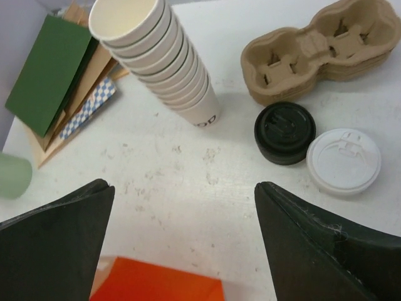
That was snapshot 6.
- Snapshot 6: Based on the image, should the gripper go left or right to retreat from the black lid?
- left
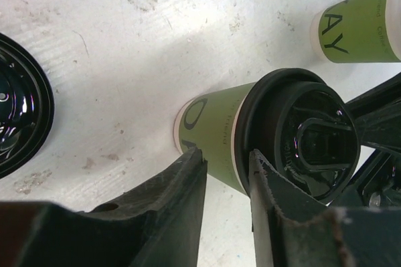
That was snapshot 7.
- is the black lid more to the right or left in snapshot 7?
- left
